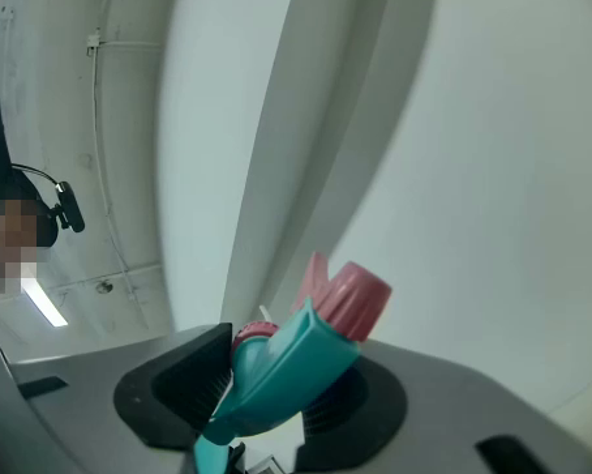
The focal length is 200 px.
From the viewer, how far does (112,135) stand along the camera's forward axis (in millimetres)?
1079

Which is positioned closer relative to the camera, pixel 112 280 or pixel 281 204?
pixel 281 204

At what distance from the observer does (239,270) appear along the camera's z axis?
538 mm

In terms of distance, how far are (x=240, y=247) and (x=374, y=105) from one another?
1.404ft

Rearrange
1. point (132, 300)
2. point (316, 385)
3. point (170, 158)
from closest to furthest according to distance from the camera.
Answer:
point (316, 385) → point (170, 158) → point (132, 300)

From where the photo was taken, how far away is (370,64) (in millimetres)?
302

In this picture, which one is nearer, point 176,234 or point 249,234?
point 249,234

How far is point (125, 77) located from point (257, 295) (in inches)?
73.96

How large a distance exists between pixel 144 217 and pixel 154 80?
136.3 centimetres

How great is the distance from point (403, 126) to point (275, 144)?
0.23 meters

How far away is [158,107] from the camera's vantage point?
104.5 centimetres

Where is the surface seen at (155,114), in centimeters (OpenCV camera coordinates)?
(-106.7, -98.3, 113.5)

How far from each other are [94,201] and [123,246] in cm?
59.1

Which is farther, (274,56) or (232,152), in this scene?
(232,152)

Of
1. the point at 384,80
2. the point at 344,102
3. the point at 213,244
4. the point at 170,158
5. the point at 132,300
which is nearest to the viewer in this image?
the point at 384,80

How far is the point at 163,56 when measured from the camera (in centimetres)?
83.2

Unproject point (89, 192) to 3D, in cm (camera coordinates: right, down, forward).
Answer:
(-205.3, -44.8, 128.5)

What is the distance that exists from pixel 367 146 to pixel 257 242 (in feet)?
1.13

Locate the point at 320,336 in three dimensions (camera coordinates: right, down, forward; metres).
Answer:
(0.010, 0.036, 0.068)

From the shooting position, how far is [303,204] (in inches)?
19.94

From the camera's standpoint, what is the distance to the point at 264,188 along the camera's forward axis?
41.3 cm

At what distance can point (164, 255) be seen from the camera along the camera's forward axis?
1540 mm

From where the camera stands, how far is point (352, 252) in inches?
16.82
